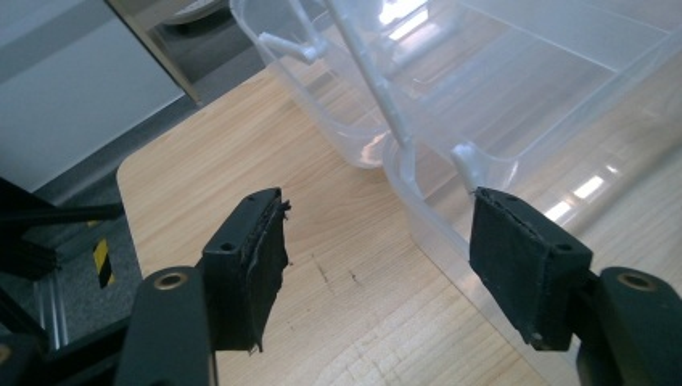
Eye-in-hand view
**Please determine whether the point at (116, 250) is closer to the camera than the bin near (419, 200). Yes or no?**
no

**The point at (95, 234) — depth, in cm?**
around 120.4 centimetres

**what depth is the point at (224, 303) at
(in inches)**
around 2.8 inches

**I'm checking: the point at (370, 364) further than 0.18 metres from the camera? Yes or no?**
yes

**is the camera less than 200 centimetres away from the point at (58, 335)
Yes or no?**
yes

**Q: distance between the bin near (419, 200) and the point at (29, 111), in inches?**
around 55.5 inches

